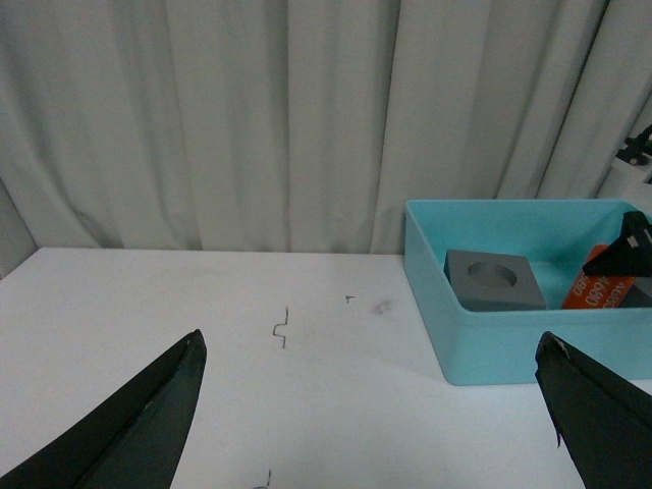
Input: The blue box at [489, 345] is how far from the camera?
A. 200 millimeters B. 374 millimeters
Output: B
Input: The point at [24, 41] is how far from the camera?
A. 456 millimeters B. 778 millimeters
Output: A
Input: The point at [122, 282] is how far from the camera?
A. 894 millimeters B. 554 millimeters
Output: B
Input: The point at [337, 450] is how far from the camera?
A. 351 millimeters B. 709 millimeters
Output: A
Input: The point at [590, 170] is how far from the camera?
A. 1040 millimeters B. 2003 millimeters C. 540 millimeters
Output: C
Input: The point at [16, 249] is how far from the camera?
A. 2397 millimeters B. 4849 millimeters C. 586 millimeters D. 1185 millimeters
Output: C
